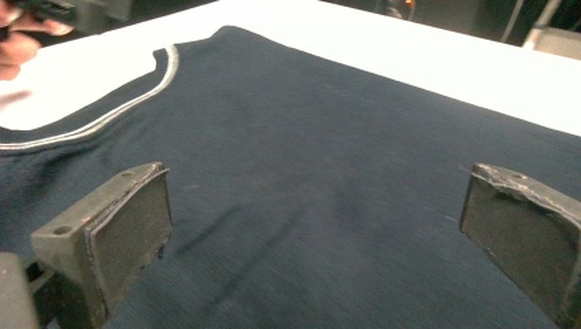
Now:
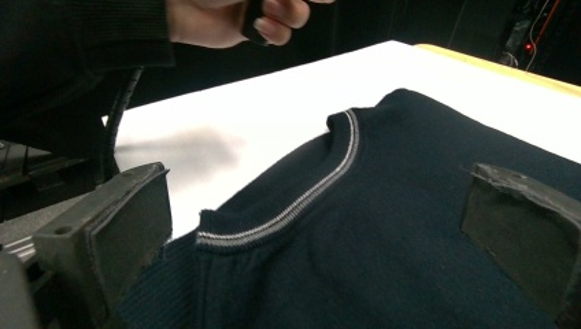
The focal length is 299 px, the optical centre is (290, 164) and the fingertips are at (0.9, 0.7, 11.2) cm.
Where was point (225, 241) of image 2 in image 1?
[8, 147]
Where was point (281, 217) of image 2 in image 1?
[82, 130]
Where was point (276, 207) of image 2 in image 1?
[76, 123]
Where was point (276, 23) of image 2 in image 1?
out of view
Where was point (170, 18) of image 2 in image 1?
out of view
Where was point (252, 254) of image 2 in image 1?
[38, 154]
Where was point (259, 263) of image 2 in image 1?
[44, 160]
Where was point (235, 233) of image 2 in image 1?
[22, 142]
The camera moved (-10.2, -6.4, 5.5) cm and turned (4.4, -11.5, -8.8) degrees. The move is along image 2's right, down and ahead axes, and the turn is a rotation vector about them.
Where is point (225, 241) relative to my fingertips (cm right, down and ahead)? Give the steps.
In image 1: (8, 147)
Lens distortion: small
Without the rotation = (8, 147) rotated by (-4.4, 11.5, 8.8) degrees = (109, 138)
Shift in x = 109 - 225 = -116 px
Pixels from centre = 109 - 290 = -181 px
Depth = (focal length * move right - pixels from centre * move ahead) / shift = (299 * (-10.2) - (-181) * 5.5) / (-116) = (-3049.8 - (-995.5)) / (-116) = -2054.3 / (-116) = 17.7 cm
Right of the camera = (x - centre x) * depth / focal length = (225 - 290) * 17.7 / 299 = -3.8 cm
Down from the camera = (y - centre y) * depth / focal length = (241 - 164) * 17.7 / 299 = 4.6 cm
Offset = (right, down, depth) - fingertips = (-3.8, 4.6, 17.7) - (0.9, 0.7, 11.2) = (-4.7, 3.9, 6.5) cm
Would the fingertips close on that exact spot? no
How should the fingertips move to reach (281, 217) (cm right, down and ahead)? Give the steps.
In image 1: (82, 130)
Lens distortion: small
Without the rotation = (82, 130) rotated by (-4.4, 11.5, 8.8) degrees = (167, 132)
Shift in x = 167 - 281 = -114 px
Pixels from centre = 167 - 290 = -123 px
Depth = (focal length * move right - pixels from centre * move ahead) / shift = (299 * (-10.2) - (-123) * 5.5) / (-114) = (-3049.8 - (-676.5)) / (-114) = -2373.3 / (-114) = 20.8 cm
Right of the camera = (x - centre x) * depth / focal length = (281 - 290) * 20.8 / 299 = -0.6 cm
Down from the camera = (y - centre y) * depth / focal length = (217 - 164) * 20.8 / 299 = 3.7 cm
Offset = (right, down, depth) - fingertips = (-0.6, 3.7, 20.8) - (0.9, 0.7, 11.2) = (-1.5, 3.0, 9.6) cm
Would the fingertips close on that exact spot? no
